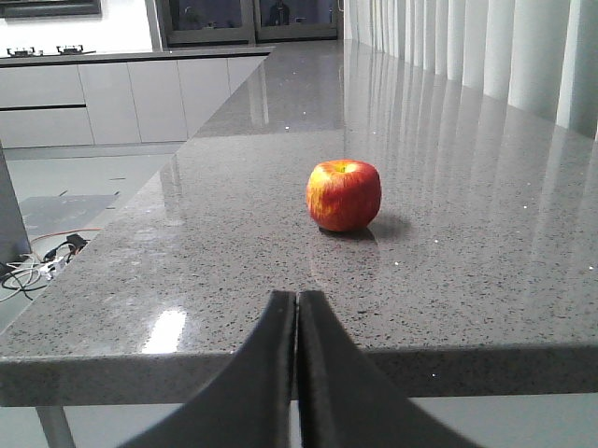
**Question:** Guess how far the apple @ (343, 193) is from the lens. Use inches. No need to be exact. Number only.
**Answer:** 16

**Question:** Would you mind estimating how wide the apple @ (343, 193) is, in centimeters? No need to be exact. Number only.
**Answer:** 7

